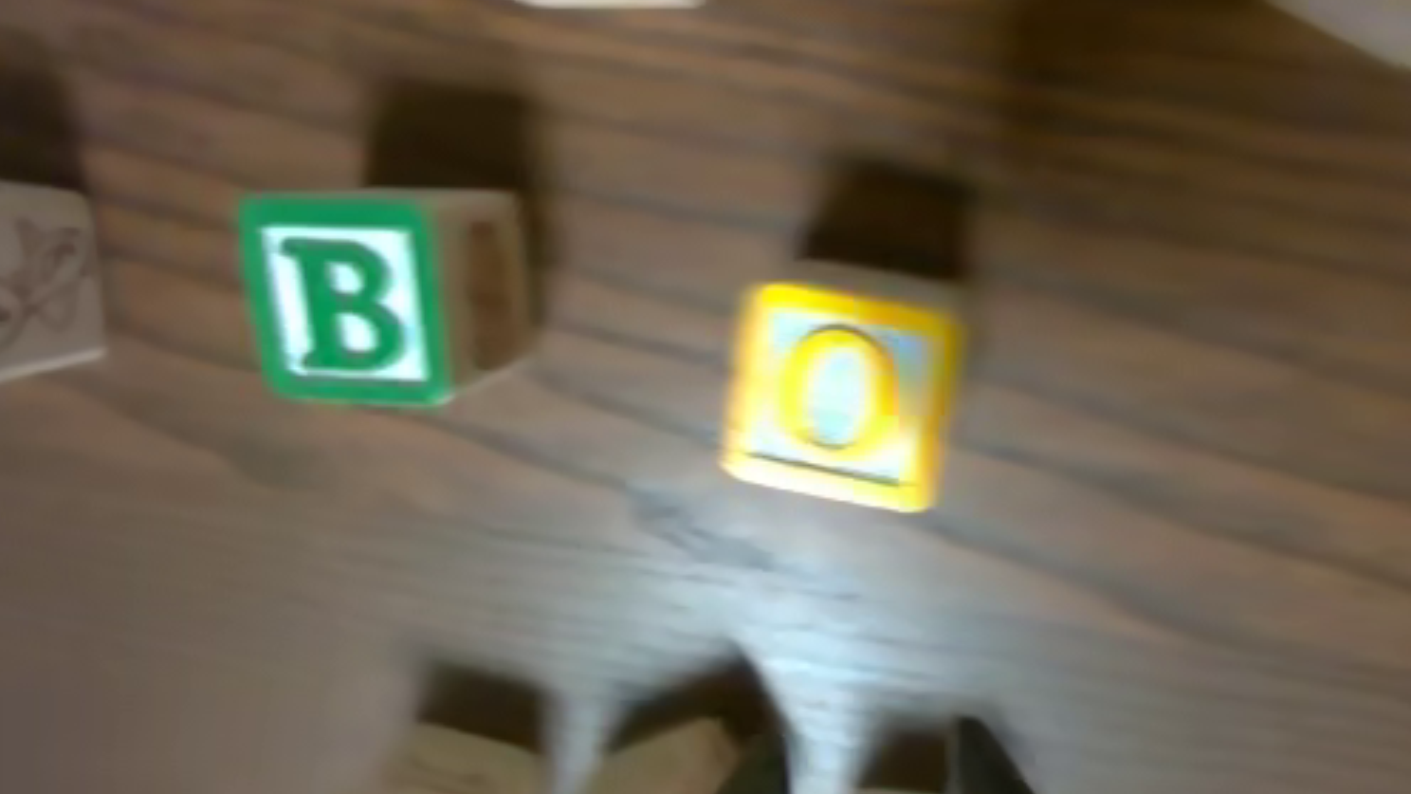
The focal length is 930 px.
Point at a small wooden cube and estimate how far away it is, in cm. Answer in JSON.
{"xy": [21, 271], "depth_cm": 15.6}
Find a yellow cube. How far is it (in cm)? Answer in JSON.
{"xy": [849, 331], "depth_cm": 12.8}
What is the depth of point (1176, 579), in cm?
16.6
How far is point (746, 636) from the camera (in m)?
0.18
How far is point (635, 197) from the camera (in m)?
0.15
